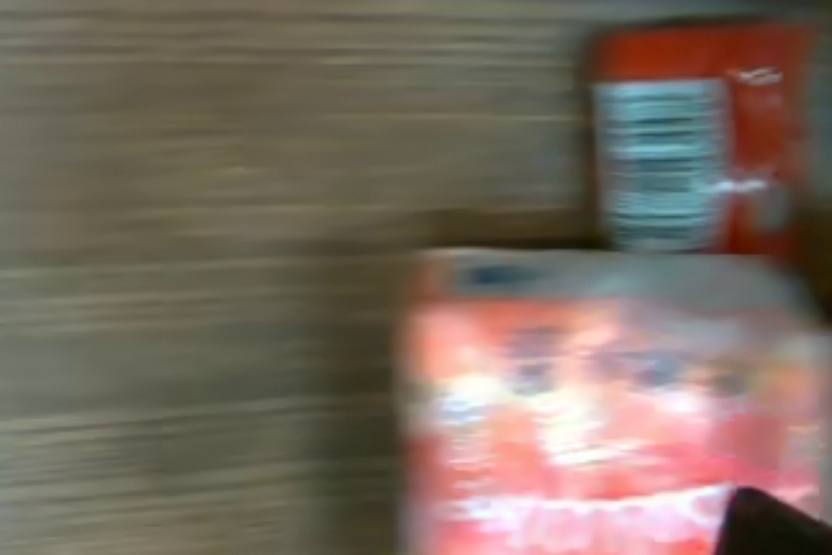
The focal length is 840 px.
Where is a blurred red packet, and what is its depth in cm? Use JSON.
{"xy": [615, 456], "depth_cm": 11.4}
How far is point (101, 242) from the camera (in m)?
0.124
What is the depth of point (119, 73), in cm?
11.7
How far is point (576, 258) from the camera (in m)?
0.123
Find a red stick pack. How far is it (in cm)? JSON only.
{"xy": [692, 134], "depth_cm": 12.4}
